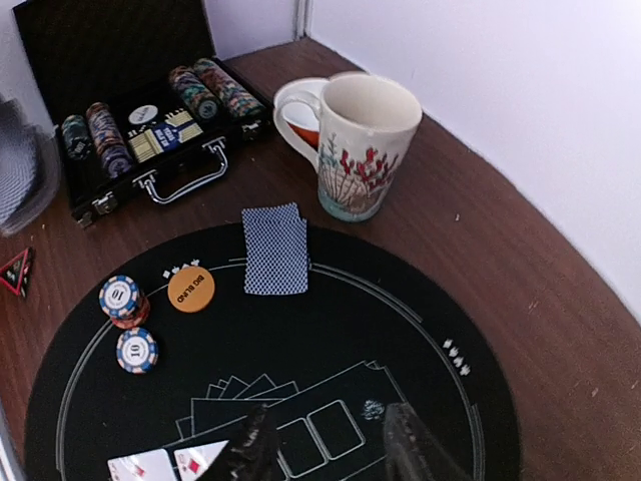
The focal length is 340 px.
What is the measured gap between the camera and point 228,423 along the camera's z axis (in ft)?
0.822

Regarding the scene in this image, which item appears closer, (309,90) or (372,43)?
(309,90)

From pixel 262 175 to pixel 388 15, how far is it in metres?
0.360

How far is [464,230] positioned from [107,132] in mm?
474

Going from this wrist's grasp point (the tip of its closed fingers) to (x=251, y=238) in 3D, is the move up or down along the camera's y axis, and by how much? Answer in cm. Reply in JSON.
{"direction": "up", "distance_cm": 5.4}

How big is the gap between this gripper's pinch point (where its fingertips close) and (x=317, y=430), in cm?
19.5

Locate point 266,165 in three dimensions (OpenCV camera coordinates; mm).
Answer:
(-73, -90, 416)

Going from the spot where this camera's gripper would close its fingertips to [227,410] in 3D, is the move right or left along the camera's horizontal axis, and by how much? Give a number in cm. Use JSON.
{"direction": "left", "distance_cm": 8.5}

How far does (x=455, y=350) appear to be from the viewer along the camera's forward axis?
30.4 centimetres

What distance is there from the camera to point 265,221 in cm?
36.3

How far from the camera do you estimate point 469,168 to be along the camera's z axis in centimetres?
45.4

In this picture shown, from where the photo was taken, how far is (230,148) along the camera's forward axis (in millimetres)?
419

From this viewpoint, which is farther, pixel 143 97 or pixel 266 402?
pixel 143 97

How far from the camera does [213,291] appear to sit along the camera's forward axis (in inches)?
12.31

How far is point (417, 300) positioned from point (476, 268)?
0.089m

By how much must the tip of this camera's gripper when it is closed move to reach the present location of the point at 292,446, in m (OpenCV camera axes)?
(-0.029, 0.118, 0.154)

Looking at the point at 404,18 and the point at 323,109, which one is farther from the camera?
the point at 404,18

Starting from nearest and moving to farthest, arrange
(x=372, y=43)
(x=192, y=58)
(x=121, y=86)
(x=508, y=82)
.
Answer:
(x=508, y=82)
(x=121, y=86)
(x=192, y=58)
(x=372, y=43)

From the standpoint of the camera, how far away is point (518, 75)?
36.7 cm

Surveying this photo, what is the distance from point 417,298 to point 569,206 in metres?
0.275

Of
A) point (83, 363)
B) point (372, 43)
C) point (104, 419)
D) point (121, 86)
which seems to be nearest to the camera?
point (104, 419)

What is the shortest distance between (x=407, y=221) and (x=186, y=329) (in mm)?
265

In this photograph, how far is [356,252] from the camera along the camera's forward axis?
356 millimetres

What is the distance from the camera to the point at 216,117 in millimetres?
443

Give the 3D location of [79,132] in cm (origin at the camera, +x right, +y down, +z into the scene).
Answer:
(-34.6, -14.8, 37.7)

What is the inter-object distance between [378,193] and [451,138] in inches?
9.03

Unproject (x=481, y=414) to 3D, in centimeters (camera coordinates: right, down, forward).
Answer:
(14.7, 16.7, 26.9)
